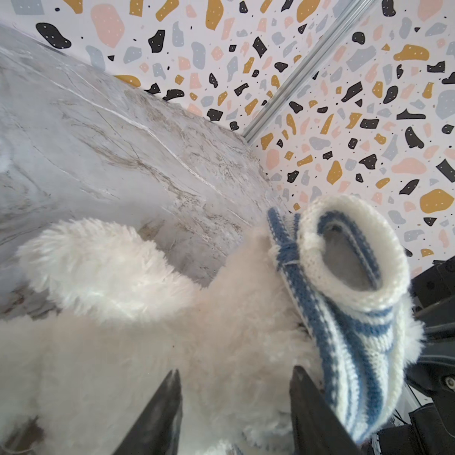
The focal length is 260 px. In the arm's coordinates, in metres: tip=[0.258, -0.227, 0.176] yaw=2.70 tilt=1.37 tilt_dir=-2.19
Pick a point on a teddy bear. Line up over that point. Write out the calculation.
Teddy bear: at (305, 300)
Going straight down, the gripper lands: below the picture
Offset right in the picture ≈ 0.010 m
Offset up in the picture ≈ 0.023 m
Picture right, in the arm's axes = (cos(yaw), sin(yaw)) = (cos(2.70), sin(2.70)) = (-0.904, 0.427)
Picture up, in the arm's axes = (-sin(yaw), cos(yaw)) = (-0.427, -0.904)
Move = offset right × picture right + offset up × picture up = 0.010 × (-0.904, 0.427) + 0.023 × (-0.427, -0.904) = (-0.019, -0.017) m
New position = tip + move = (0.258, -0.227) + (-0.019, -0.017) = (0.239, -0.244) m
Length of the move = √((-0.019)² + (-0.017)²) = 0.025 m
Already lined up (within 0.02 m)? 0.025 ≥ 0.02, so no
